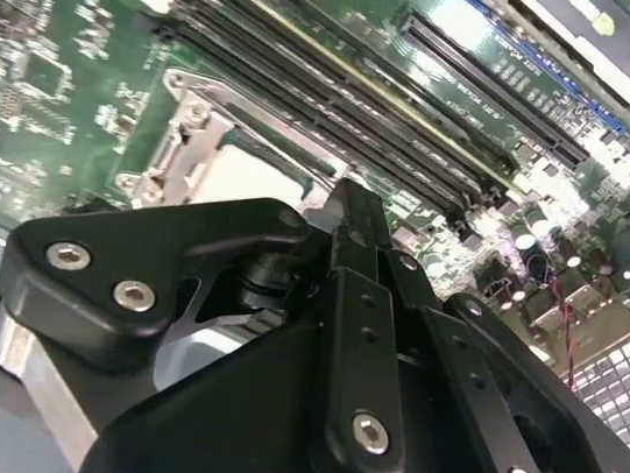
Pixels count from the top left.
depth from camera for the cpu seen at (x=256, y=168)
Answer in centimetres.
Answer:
19.3 cm
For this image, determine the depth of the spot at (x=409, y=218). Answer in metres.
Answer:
0.212 m
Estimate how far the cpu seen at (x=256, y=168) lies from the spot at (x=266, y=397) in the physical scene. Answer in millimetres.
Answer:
135 mm
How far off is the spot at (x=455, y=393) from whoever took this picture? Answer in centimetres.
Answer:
7.8 cm
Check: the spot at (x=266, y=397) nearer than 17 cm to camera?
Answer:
yes
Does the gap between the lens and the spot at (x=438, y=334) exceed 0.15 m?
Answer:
no
